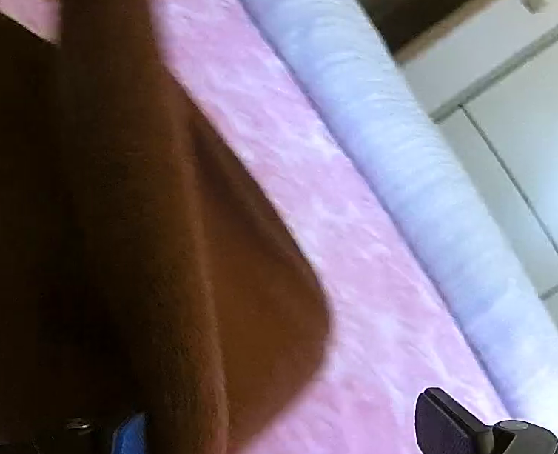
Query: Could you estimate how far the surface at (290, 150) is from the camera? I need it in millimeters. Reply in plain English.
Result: Looking through the camera, the surface at (290, 150) is about 553 millimeters away.
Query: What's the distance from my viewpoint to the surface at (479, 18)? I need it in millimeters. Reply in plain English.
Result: Measured from the camera, the surface at (479, 18) is 1883 millimeters away.
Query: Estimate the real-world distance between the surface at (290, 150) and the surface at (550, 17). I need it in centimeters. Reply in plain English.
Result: The real-world distance between the surface at (290, 150) and the surface at (550, 17) is approximately 173.4 centimeters.
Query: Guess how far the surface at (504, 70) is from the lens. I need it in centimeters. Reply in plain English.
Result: The z-distance from the camera to the surface at (504, 70) is 186.1 centimeters.
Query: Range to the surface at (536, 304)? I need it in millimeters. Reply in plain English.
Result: The distance from the camera to the surface at (536, 304) is 788 millimeters.
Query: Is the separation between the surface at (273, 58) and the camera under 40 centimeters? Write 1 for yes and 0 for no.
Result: 0
